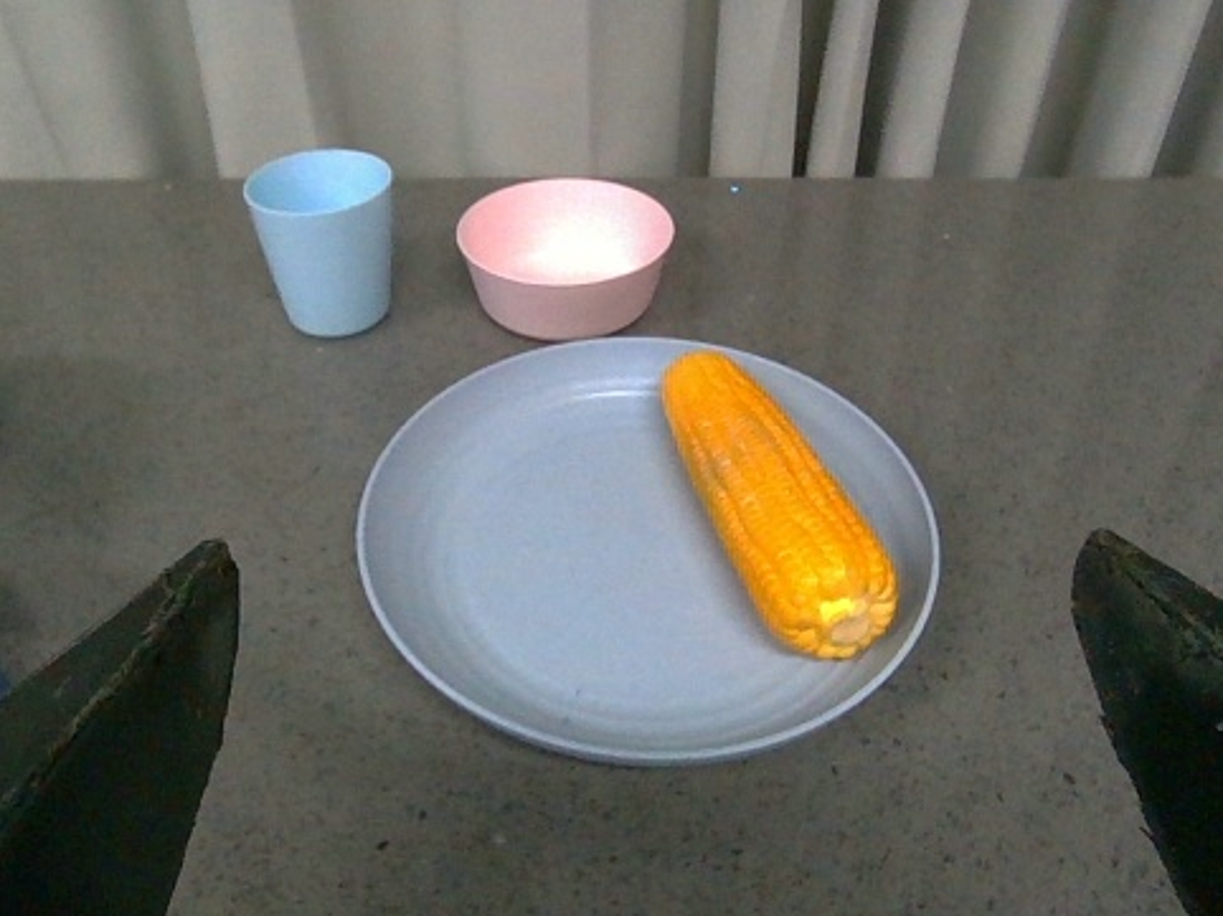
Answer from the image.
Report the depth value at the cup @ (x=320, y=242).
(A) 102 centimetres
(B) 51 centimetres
(B) 51 centimetres

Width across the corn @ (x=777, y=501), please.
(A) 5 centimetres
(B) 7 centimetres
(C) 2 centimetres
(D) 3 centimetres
(A) 5 centimetres

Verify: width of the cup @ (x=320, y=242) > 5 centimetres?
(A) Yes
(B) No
(A) Yes

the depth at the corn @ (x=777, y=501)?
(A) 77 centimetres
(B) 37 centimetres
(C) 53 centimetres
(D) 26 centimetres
(B) 37 centimetres

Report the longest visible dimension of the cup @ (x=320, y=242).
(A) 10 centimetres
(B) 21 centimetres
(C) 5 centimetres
(A) 10 centimetres

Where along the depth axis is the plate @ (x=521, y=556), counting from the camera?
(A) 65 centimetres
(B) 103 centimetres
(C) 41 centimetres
(C) 41 centimetres

